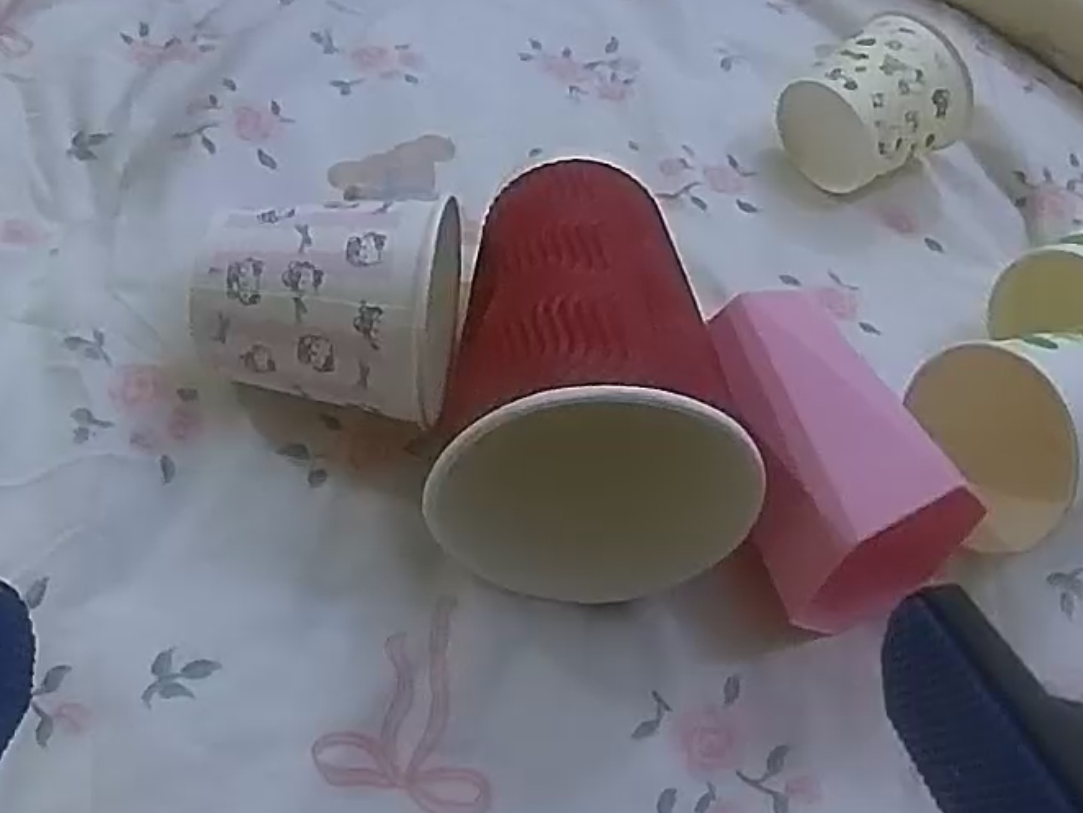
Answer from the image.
Question: which direction does the white cup at (x=1034, y=421) need to be dragged to reach the cartoon-print cup at (x=334, y=303), right or left?
A) left
B) right
Answer: A

Question: Is the cartoon-print cup at (x=334, y=303) less wide than 20 centimeters?
A) No
B) Yes
Answer: B

